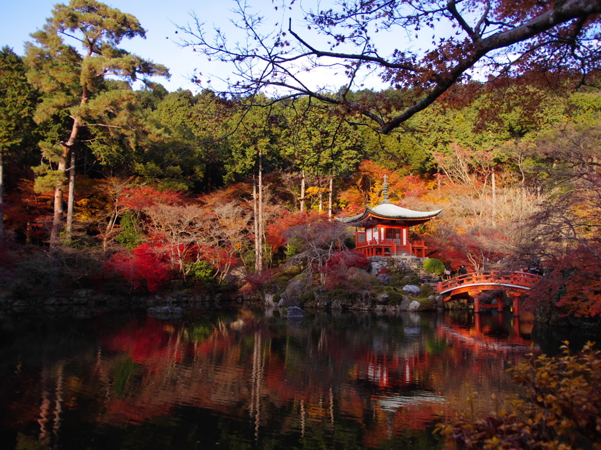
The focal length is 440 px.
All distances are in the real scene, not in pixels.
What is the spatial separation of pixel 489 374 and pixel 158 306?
12.4 m

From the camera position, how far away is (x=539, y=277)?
42.9 ft

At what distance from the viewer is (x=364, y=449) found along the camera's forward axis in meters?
4.33

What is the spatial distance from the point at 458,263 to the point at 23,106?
745 inches

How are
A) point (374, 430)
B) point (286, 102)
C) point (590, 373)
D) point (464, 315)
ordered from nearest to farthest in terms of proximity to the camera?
point (590, 373), point (286, 102), point (374, 430), point (464, 315)

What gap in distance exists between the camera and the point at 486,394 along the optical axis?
5.81 m

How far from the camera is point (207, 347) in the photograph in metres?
9.31

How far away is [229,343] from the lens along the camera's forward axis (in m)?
9.87

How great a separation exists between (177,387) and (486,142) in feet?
73.1

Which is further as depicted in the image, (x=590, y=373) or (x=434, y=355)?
(x=434, y=355)

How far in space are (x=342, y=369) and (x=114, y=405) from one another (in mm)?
3589

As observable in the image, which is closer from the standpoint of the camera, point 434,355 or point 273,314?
point 434,355

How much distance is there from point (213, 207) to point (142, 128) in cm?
484

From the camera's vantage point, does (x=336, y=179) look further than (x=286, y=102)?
Yes

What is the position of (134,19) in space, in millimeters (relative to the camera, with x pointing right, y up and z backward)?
(-6673, 8261, -17860)

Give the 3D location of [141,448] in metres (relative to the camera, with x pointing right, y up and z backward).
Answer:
(-1.55, -2.18, -4.33)

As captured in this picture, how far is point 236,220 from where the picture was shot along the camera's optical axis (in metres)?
20.4

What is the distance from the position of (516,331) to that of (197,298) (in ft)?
39.9

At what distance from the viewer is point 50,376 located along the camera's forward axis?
6816mm

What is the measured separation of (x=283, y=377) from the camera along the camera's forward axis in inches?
274

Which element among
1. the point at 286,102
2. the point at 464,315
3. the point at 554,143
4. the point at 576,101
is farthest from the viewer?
the point at 576,101

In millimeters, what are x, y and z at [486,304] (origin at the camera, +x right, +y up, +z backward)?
(7107, -3047, -16747)

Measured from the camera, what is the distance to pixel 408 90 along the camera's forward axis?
3.92 meters
